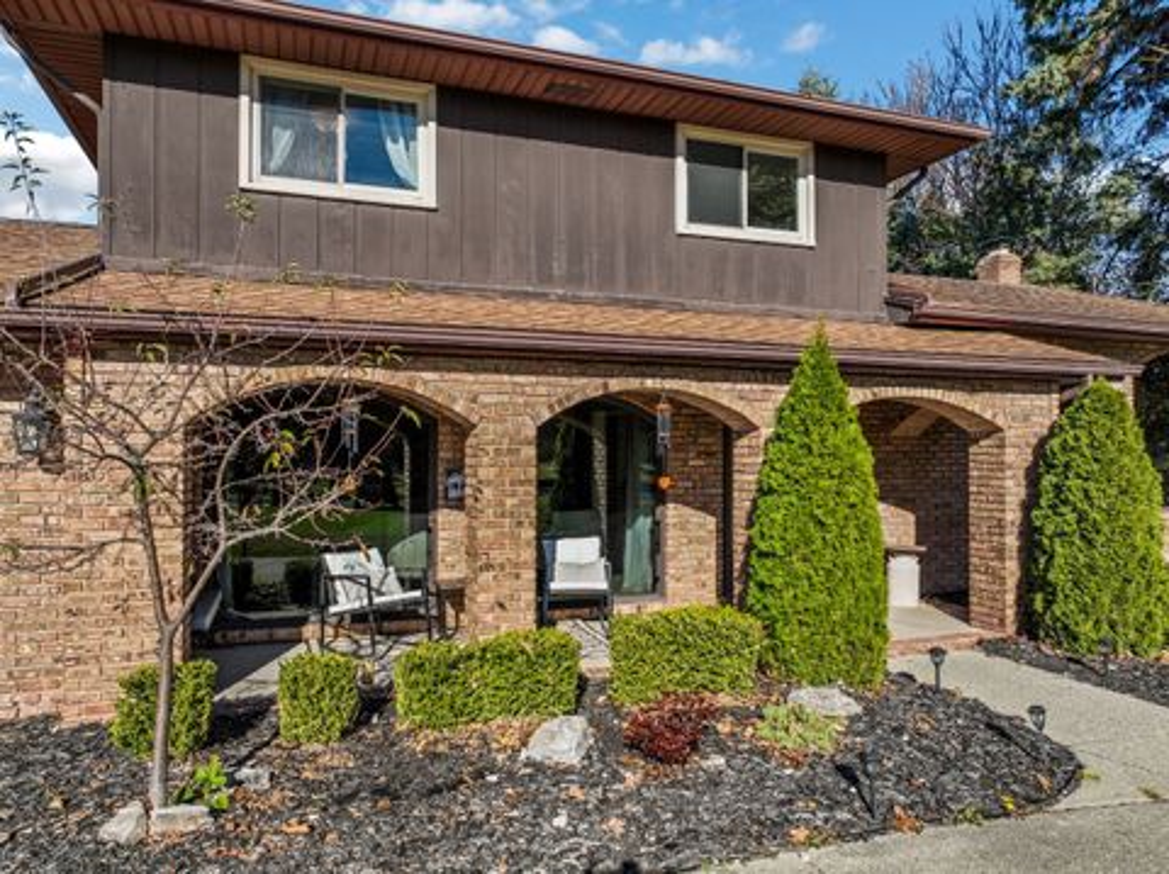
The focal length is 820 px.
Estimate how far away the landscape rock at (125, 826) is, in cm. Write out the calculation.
Edge pixels: (97, 838), (144, 807)
Physical span ≈ 28.0 cm
Span in pixels = sqrt((144 - 97)^2 + (838 - 807)^2) = 56 px
Distance = focal length * physical span / span in pixels = 820 * 28.0 / 56 = 410.0 cm
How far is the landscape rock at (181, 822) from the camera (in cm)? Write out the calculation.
Edge pixels: (149, 822), (212, 817)
Physical span ≈ 32.5 cm
Span in pixels = sqrt((212 - 149)^2 + (822 - 817)^2) = 63 px
Distance = focal length * physical span / span in pixels = 820 * 32.5 / 63 = 423.0 cm
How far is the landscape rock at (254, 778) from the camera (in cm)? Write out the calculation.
Edge pixels: (233, 777), (271, 777)
Physical span ≈ 22.0 cm
Span in pixels = 271 - 233 = 38 px
Distance = focal length * physical span / span in pixels = 820 * 22.0 / 38 = 474.7 cm
